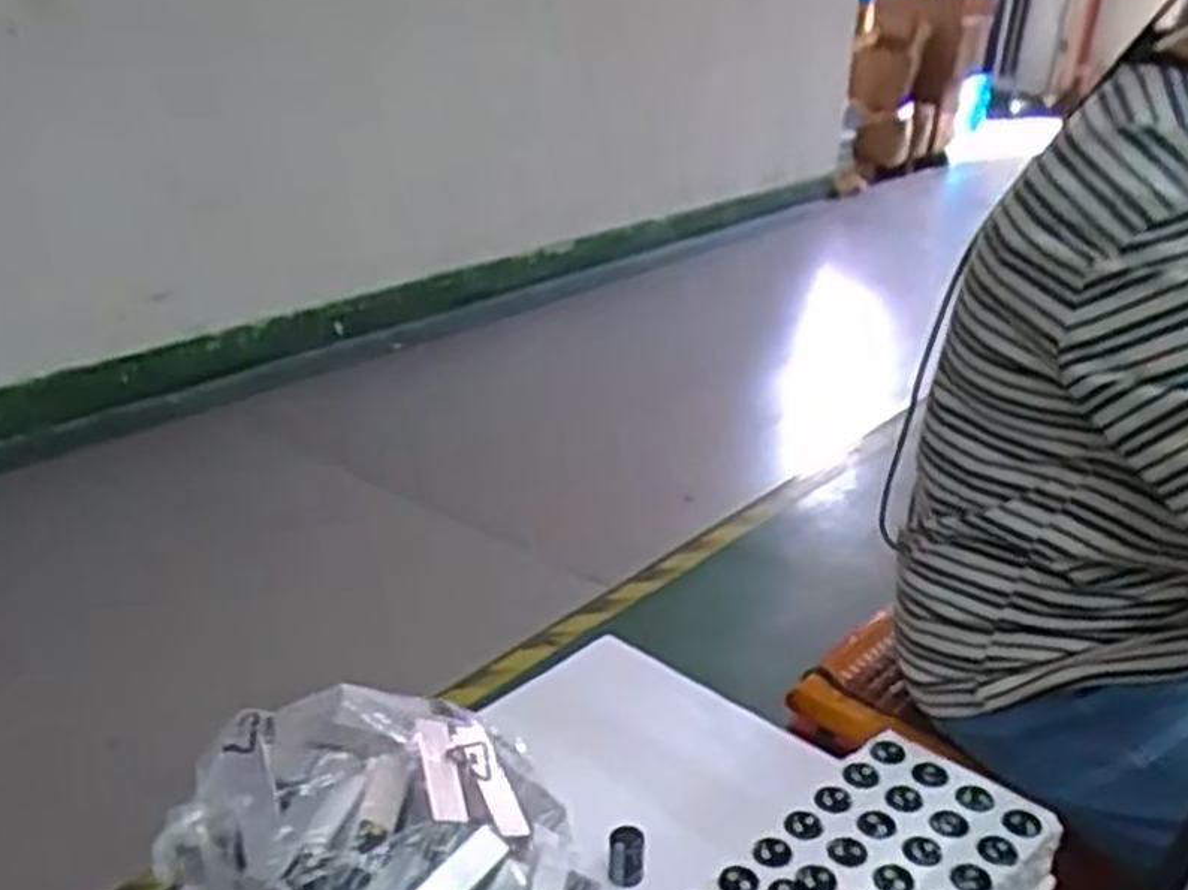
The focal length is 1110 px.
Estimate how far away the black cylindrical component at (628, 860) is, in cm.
68.1
